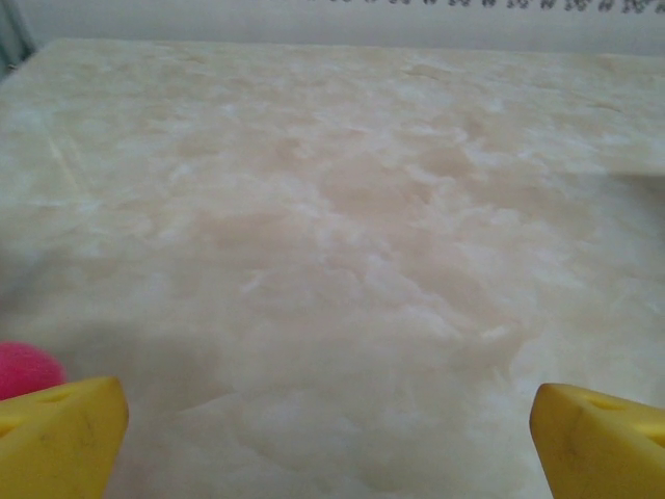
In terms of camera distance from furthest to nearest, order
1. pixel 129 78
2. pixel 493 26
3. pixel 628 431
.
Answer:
pixel 493 26 → pixel 129 78 → pixel 628 431

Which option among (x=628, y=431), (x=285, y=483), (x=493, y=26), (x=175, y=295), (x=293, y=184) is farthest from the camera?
(x=493, y=26)

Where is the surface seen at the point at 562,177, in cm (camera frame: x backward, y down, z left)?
(-27.6, -5.1, -16.1)

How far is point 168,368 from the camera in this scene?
17.3 cm

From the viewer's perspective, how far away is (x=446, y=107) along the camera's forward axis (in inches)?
13.19

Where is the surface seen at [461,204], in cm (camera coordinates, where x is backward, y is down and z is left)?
(-25.2, -3.0, -8.4)

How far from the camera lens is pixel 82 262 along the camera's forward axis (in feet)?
0.690

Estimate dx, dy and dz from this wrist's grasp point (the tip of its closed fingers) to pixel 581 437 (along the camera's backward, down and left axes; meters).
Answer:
(0.016, 0.001, -0.048)

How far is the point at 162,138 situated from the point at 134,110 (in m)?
0.050

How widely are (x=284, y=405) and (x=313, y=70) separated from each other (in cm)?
31.0

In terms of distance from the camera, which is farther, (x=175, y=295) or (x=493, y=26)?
(x=493, y=26)

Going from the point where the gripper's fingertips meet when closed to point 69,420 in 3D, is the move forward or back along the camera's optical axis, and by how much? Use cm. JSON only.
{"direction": "back", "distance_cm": 1.8}

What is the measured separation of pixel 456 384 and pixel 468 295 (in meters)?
0.049

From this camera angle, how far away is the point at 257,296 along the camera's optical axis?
0.200 metres

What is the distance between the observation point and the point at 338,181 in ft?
0.864

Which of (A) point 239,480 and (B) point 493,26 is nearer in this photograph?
(A) point 239,480

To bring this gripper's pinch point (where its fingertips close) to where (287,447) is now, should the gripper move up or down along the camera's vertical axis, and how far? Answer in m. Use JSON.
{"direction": "down", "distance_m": 0.039}

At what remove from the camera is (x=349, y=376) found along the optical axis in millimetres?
173

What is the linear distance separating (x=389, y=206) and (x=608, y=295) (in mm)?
125

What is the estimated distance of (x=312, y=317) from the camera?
19.3 centimetres

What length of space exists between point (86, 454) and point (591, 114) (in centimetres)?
40.1

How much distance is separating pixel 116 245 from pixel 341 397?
14.4 cm

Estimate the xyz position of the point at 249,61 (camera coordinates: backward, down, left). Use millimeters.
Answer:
(-380, -178, 71)

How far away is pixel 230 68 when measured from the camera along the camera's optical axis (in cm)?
37.0

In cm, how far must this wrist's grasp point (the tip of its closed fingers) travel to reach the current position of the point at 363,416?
7.6

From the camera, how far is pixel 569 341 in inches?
7.43

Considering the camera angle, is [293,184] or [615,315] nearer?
[615,315]
